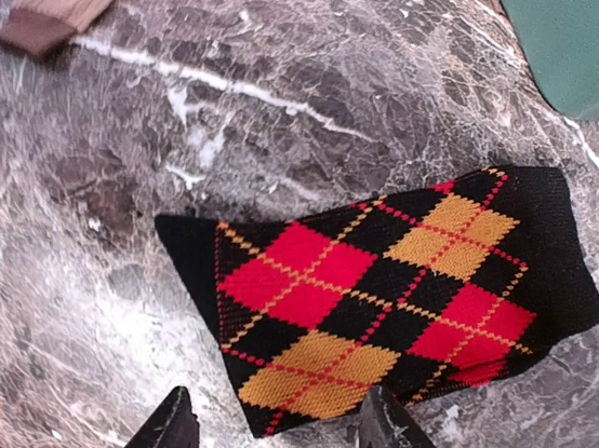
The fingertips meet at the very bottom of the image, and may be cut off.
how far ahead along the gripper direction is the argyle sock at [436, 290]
0.052 metres
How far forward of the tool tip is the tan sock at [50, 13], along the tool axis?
0.136 metres
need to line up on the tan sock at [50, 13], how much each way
left 0.131 metres, then up 0.138 metres
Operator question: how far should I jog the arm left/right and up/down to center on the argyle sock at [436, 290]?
right 0.062 metres, then up 0.012 metres
